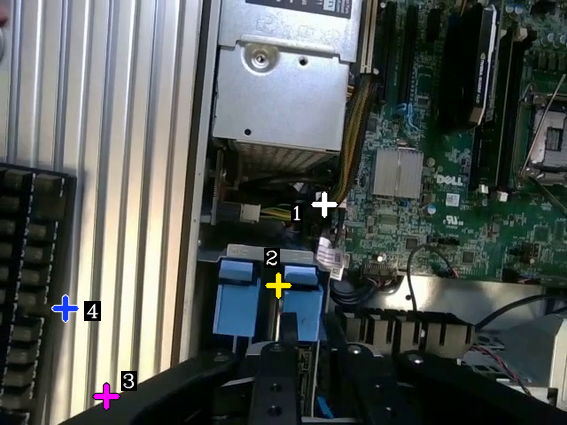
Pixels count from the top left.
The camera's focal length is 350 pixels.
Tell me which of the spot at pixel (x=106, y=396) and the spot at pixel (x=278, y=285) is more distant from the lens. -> the spot at pixel (x=106, y=396)
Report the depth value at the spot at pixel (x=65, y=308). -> 12.8 inches
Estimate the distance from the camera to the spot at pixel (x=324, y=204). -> 9.8 inches
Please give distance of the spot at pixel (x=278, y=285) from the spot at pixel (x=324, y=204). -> 3.1 inches
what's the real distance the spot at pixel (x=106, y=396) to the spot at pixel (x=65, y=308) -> 3.8 inches
